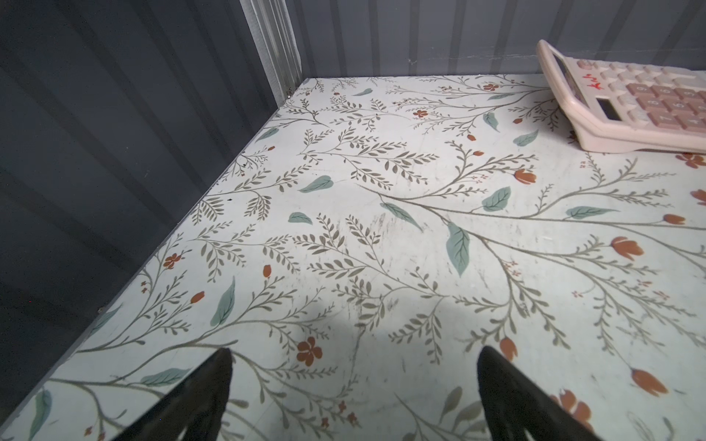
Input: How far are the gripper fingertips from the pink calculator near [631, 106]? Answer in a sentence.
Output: Measured at the fingertips, my distance to the pink calculator near [631, 106] is 10.9 inches.
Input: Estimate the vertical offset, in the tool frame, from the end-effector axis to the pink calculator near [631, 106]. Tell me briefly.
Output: It's 3.0 inches up.
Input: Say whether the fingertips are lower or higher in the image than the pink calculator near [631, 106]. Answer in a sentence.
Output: In the image, the fingertips appear lower than the pink calculator near [631, 106].
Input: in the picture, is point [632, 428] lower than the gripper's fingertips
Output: Yes.
